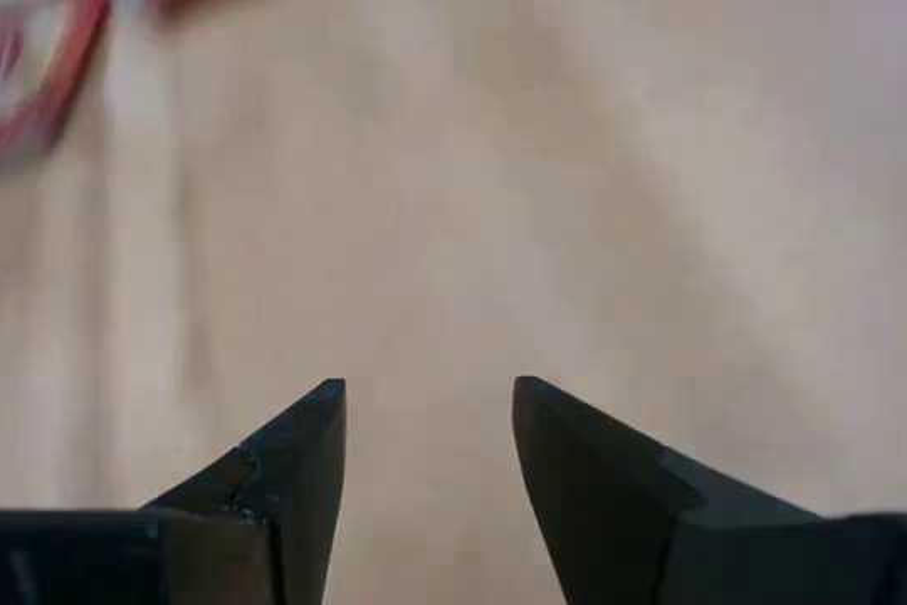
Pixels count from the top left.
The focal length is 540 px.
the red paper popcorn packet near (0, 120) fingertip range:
33.9 cm.
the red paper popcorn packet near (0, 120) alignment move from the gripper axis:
Left 23.5 cm; up 4.7 cm.
